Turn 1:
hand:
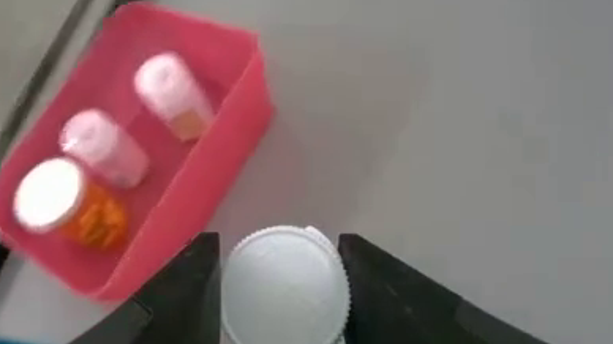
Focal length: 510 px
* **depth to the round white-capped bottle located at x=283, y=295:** 95 millimeters
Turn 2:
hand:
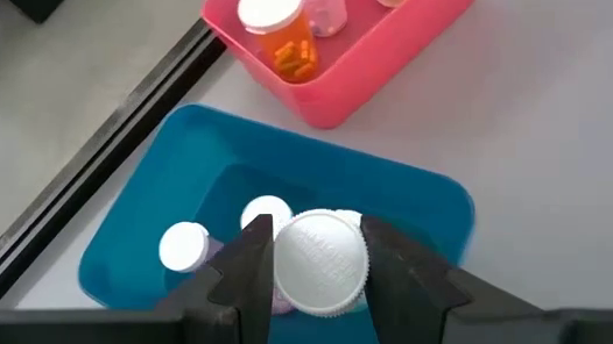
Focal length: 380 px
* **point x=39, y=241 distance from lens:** 292 millimeters
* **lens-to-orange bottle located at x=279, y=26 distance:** 244 millimeters
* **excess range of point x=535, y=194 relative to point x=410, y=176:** 40 millimeters
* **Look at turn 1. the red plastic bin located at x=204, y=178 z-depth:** 305 millimeters
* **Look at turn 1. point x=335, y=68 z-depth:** 365 millimeters
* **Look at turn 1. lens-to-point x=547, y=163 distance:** 307 millimeters
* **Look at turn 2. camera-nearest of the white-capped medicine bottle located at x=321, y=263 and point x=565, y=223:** the white-capped medicine bottle located at x=321, y=263
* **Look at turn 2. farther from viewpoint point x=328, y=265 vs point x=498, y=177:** point x=498, y=177
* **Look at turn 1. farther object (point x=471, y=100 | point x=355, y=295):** point x=471, y=100
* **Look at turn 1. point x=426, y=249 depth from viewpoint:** 300 millimeters
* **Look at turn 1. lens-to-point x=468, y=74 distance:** 341 millimeters
